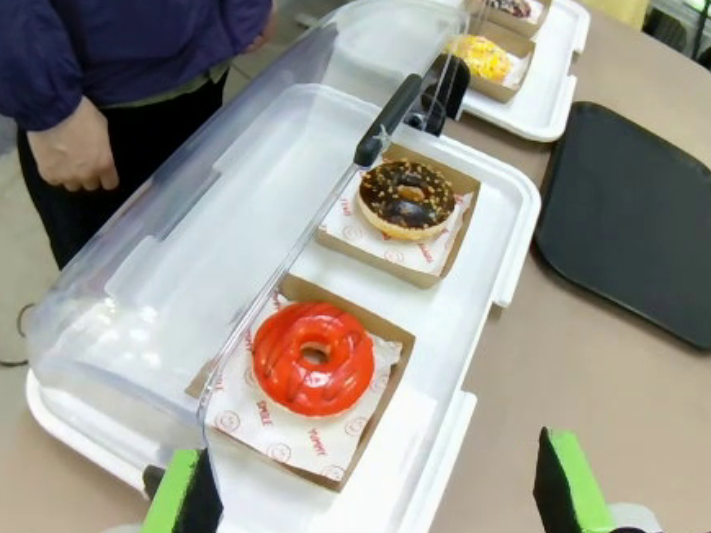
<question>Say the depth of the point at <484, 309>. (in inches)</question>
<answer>20.2in.</answer>
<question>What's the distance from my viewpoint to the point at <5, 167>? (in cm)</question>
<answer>162.0cm.</answer>
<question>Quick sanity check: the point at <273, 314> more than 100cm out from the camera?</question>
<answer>No.</answer>
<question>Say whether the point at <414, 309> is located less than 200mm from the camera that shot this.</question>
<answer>No.</answer>
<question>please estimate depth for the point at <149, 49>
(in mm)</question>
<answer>576mm.</answer>
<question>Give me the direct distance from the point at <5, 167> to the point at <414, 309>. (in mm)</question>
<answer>1631mm.</answer>
